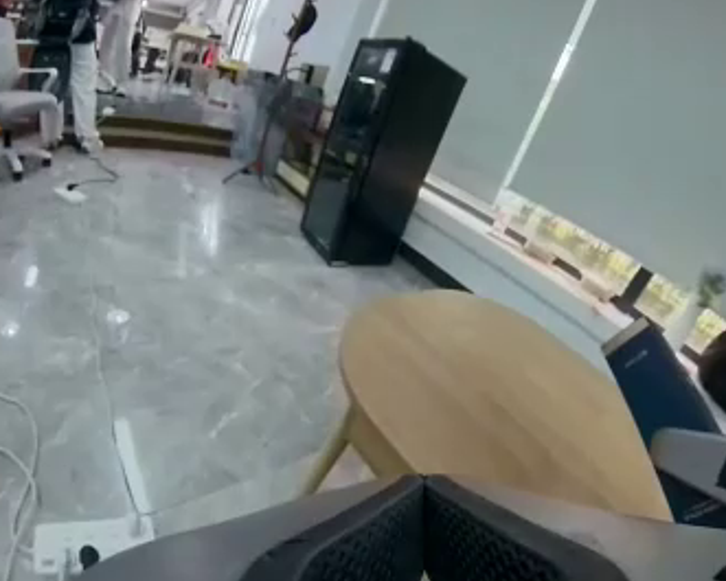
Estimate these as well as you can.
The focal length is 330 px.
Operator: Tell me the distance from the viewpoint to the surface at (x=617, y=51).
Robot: 43.0 inches
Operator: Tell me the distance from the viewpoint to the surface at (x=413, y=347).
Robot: 16.6 inches
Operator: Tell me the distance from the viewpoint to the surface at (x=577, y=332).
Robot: 47.2 inches
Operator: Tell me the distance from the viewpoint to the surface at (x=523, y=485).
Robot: 10.4 inches
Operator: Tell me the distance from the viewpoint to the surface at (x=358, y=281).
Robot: 60.9 inches
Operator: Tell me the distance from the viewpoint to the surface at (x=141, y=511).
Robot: 19.3 inches
